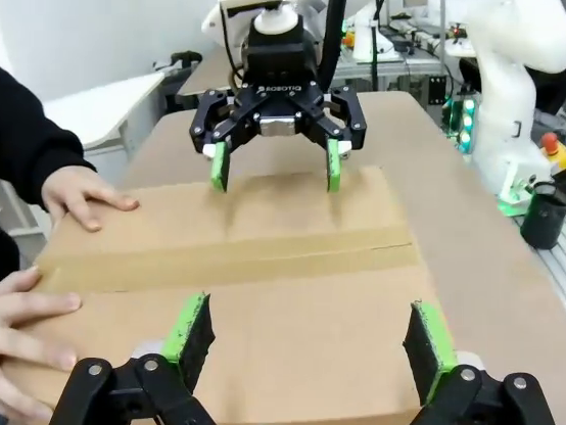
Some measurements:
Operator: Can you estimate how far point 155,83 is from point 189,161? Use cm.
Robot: Around 68.7 cm
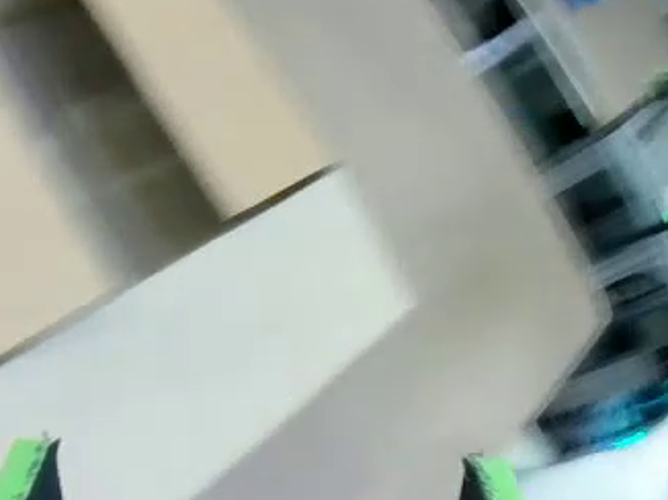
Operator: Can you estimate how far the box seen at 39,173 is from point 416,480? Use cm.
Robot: Around 42.5 cm
